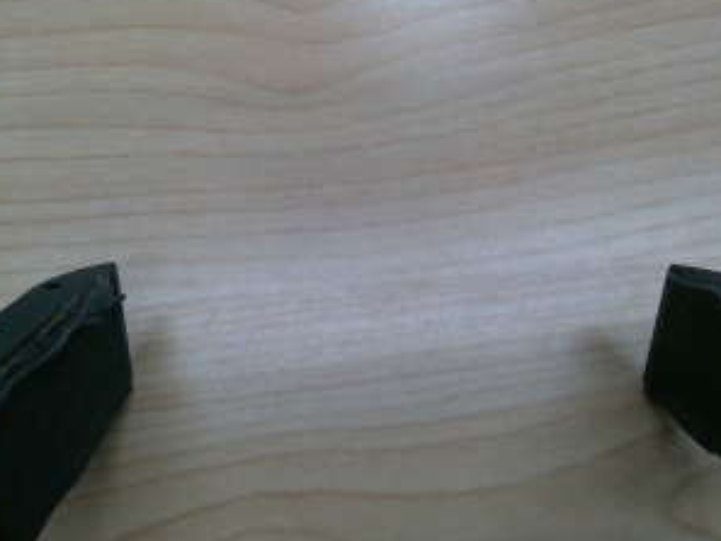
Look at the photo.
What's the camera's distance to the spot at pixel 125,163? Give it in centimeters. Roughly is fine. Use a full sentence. The spot at pixel 125,163 has a depth from the camera of 11 cm.
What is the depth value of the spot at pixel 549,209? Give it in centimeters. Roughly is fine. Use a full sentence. The distance from the camera to the spot at pixel 549,209 is 11 cm.
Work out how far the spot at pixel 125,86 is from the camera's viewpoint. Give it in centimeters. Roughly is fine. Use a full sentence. Seen from the camera, the spot at pixel 125,86 lies at a depth of 12 cm.
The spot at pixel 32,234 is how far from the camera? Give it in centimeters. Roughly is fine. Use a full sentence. The distance from the camera to the spot at pixel 32,234 comes out to 11 cm.
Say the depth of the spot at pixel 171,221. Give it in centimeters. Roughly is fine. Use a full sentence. Along the camera's viewing axis, the spot at pixel 171,221 is 11 cm out.
